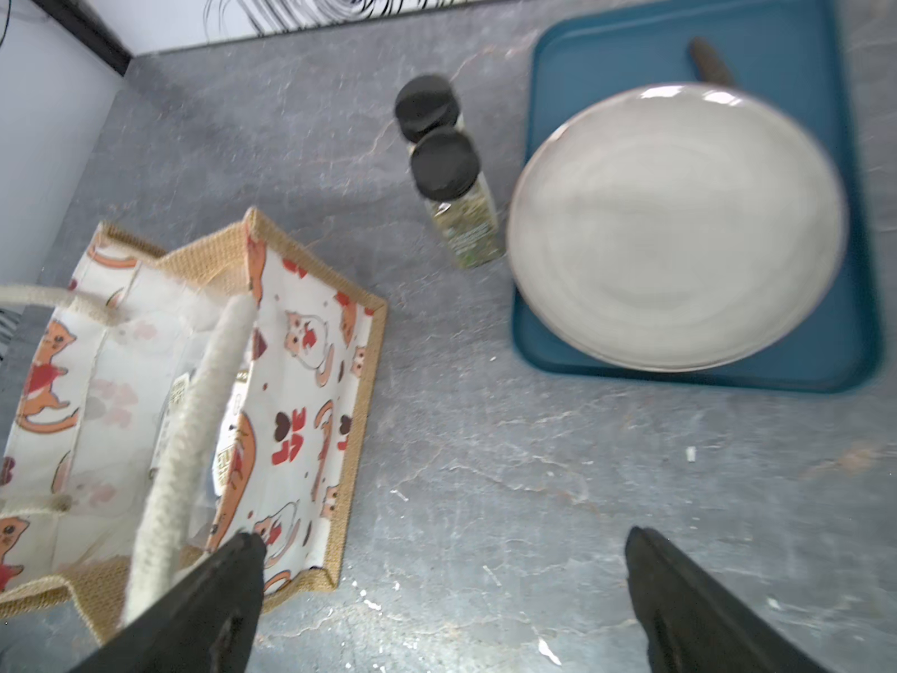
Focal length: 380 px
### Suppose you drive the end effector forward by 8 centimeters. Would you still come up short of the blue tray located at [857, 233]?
yes

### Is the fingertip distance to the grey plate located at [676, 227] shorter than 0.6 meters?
yes

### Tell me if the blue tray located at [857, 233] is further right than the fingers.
yes

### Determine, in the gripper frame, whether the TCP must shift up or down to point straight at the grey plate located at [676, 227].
up

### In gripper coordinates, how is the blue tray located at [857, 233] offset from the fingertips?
26.3 centimeters right, 3.5 centimeters up, 18.3 centimeters forward

